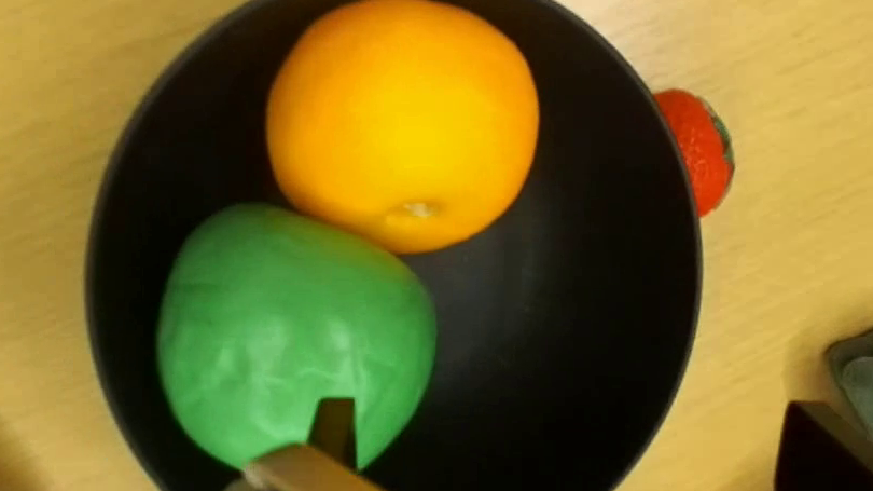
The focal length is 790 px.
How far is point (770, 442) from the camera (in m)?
0.363
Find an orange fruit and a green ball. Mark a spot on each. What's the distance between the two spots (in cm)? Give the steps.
Orange fruit: pixel (401, 112), depth ≈ 19.4 cm
Green ball: pixel (295, 312), depth ≈ 20.2 cm
Offset in the image plane ≈ 5.6 cm
Depth offset = 20.2 − 19.4 = 0.8 cm
Total distance = √(offset in the image plane² + depth offset²) = √(5.6² + 0.8²) = 5.7 cm
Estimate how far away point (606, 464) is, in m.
0.262
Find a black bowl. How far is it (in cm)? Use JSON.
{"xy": [564, 290], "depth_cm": 28.5}
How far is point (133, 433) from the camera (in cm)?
21.4
